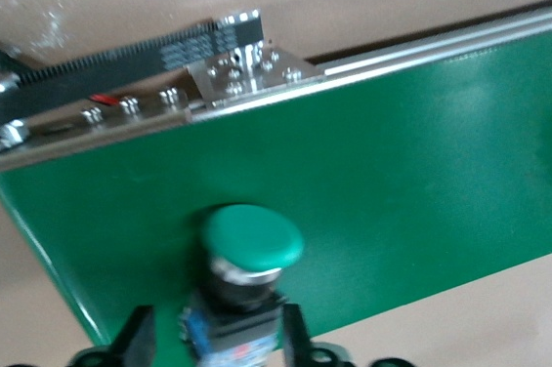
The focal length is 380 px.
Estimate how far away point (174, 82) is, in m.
0.18
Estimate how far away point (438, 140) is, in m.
0.17
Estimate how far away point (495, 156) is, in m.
0.19
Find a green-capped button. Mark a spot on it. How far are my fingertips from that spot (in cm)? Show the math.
Where the fingertips would meet: pixel (218, 324), depth ≈ 16.4 cm
Green-capped button: pixel (253, 237), depth ≈ 15.7 cm
Ahead = object depth - fingertip depth = 15.7 - 16.4 = -0.7 cm
Right of the fingertips ≈ 1.5 cm
Down from the fingertips ≈ -3.9 cm
Distance = sqrt(ahead^2 + right^2 + down^2) = sqrt((-0.7)^2 + 1.5^2 + (-3.9)^2) = 4.2 cm
